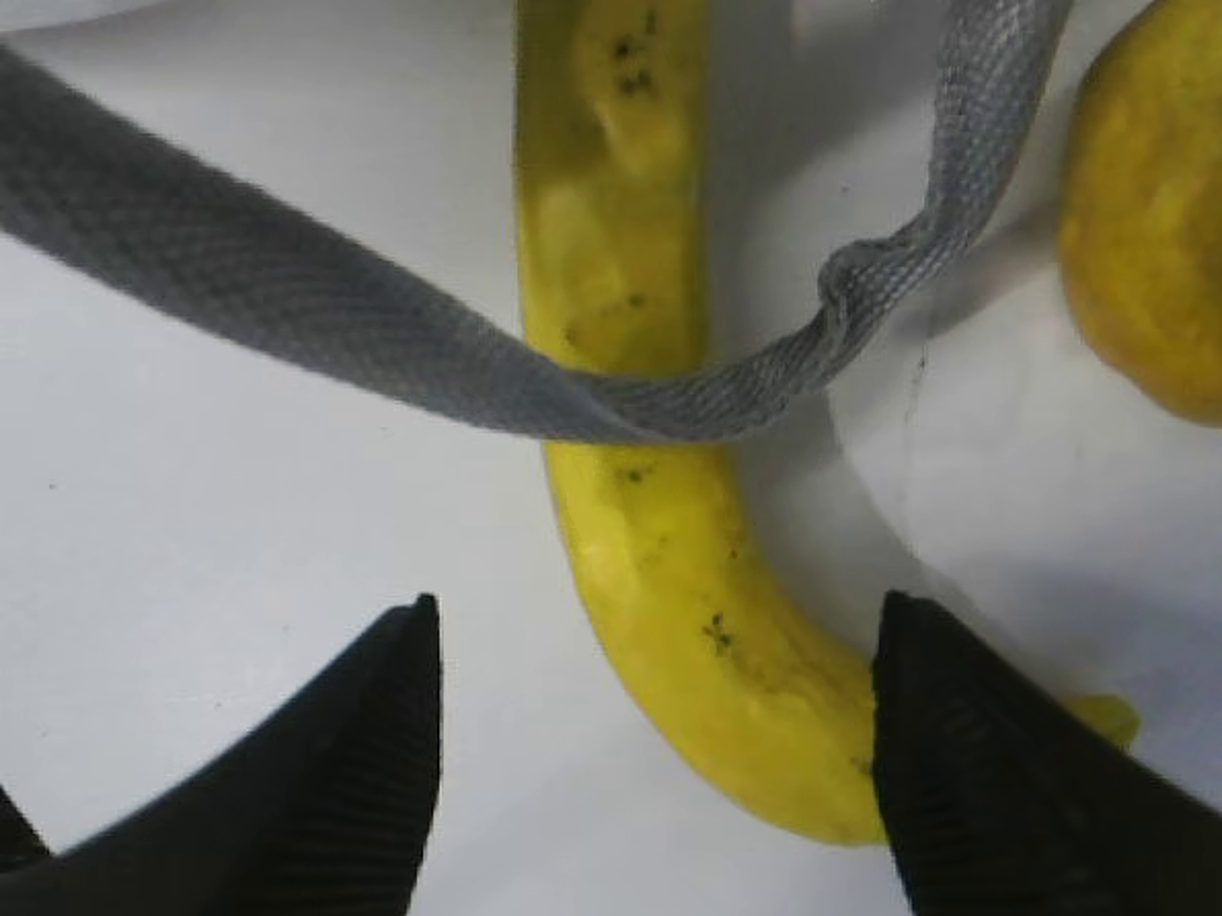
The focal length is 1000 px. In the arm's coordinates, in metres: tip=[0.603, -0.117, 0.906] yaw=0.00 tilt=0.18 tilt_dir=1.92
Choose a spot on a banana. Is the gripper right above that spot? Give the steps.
Banana: at (658, 524)
Going straight down, the gripper lands at: (664, 529)
Gap right in the image ≈ -0.001 m
Gap up in the image ≈ 0.001 m
Image right, in the arm's axes = (cos(yaw), sin(yaw)) = (cos(0.00), sin(0.00)) = (1.000, 0.000)
Image up, in the arm's axes = (-sin(yaw), cos(yaw)) = (0.000, 1.000)
Move = gap right × image right + gap up × image up = -0.001 × (1.000, 0.000) + 0.001 × (0.000, 1.000) = (-0.001, 0.001) m
Target = tip + move = (0.603, -0.117) + (-0.001, 0.001) = (0.602, -0.116) m
Length of the move = √((-0.001)² + 0.001²) = 0.001 m
Lined up (within 0.02 m)? 0.001 < 0.02, so yes
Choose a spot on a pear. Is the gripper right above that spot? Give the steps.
Pear: at (1202, 229)
Going straight down, the gripper lands at: (664, 529)
Gap right in the image ≈ 0.078 m
Gap up in the image ≈ 0.050 m
Image right, in the arm's axes = (cos(yaw), sin(yaw)) = (cos(0.00), sin(0.00)) = (1.000, 0.000)
Image up, in the arm's axes = (-sin(yaw), cos(yaw)) = (0.000, 1.000)
Move = gap right × image right + gap up × image up = 0.078 × (1.000, 0.000) + 0.050 × (0.000, 1.000) = (0.078, 0.050) m
Target = tip + move = (0.603, -0.117) + (0.078, 0.050) = (0.681, -0.067) m
Length of the move = √(0.078² + 0.050²) = 0.093 m
Lined up (within 0.02 m)? 0.093 ≥ 0.02, so no
